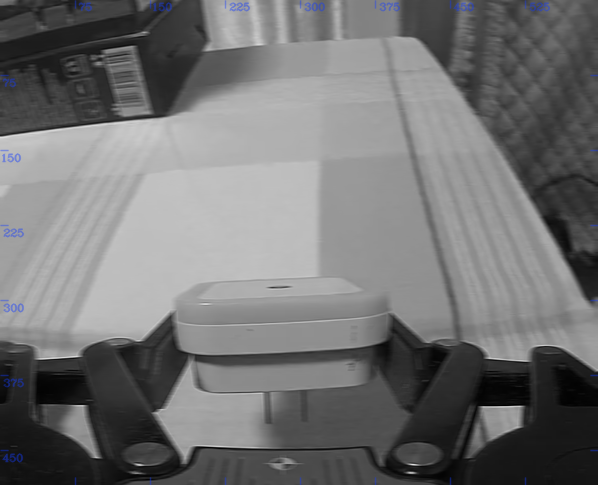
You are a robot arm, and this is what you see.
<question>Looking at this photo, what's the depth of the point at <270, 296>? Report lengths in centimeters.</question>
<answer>11.2</answer>
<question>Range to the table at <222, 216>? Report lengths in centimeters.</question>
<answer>32.2</answer>
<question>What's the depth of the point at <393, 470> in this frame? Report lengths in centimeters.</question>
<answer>5.9</answer>
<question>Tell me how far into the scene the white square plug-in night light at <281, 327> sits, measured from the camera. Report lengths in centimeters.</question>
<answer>11.1</answer>
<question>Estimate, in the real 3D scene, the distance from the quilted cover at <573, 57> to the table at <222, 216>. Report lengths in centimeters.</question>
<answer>50.7</answer>
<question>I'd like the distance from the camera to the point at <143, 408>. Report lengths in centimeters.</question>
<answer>7.1</answer>
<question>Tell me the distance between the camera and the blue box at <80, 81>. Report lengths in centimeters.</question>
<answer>41.2</answer>
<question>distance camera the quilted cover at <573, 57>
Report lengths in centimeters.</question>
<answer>49.7</answer>
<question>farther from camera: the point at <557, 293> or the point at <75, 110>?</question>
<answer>point at <75, 110></answer>
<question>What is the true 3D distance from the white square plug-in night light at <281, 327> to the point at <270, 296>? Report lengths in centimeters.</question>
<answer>0.8</answer>
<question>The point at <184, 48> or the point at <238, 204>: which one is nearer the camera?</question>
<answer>point at <238, 204></answer>
